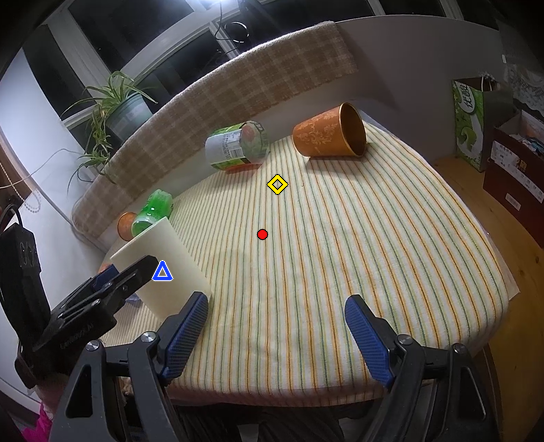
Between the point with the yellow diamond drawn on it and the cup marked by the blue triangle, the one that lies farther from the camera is the point with the yellow diamond drawn on it.
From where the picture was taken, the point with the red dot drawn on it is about 24.3cm away.
